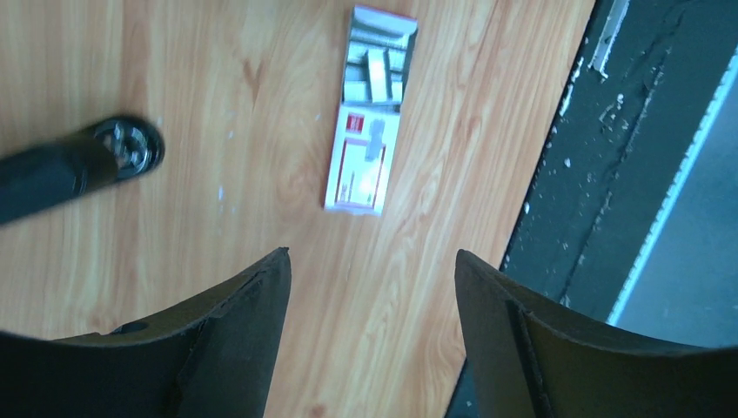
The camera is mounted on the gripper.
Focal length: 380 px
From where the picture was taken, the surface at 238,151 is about 23.4 cm away.
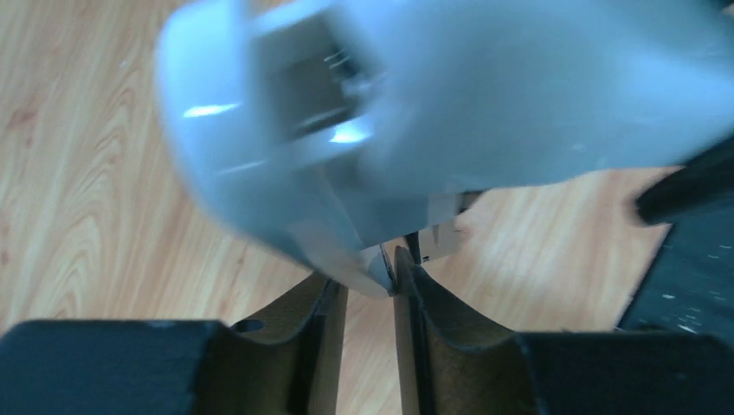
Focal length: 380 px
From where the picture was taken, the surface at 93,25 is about 28.1 cm away.
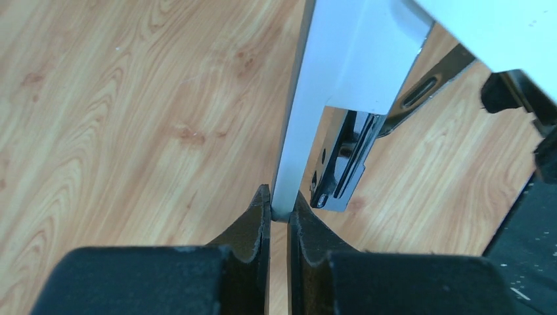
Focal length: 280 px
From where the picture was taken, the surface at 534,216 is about 24.2 cm away.
